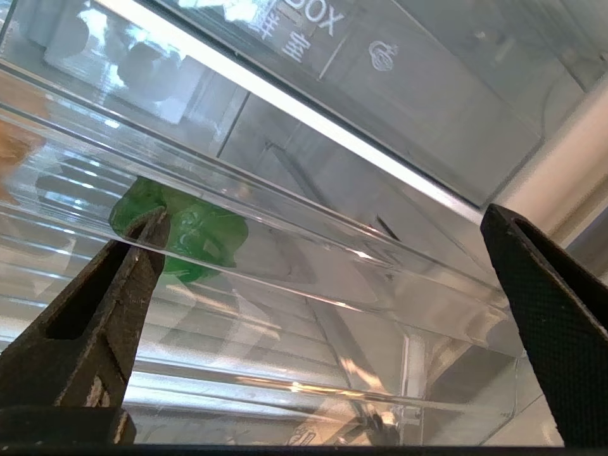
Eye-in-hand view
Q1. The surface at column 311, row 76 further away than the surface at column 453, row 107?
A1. Nope

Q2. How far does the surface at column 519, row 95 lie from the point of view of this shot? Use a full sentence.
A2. The distance between the lens and the surface at column 519, row 95 is 0.322 m.

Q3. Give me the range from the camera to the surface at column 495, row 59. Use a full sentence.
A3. Measured from the camera, the surface at column 495, row 59 is 0.300 m away.

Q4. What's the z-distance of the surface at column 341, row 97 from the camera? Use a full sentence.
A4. The estimated depth of the surface at column 341, row 97 from the camera is 0.293 m.

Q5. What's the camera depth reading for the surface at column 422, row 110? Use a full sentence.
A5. In this image, the depth of the surface at column 422, row 110 is roughly 0.317 m.

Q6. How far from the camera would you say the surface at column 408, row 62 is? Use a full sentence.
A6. Relative to the camera, the surface at column 408, row 62 sits at a depth of 0.294 m.

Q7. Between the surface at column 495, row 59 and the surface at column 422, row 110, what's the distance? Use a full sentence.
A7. The real-world distance between the surface at column 495, row 59 and the surface at column 422, row 110 is approximately 0.061 m.

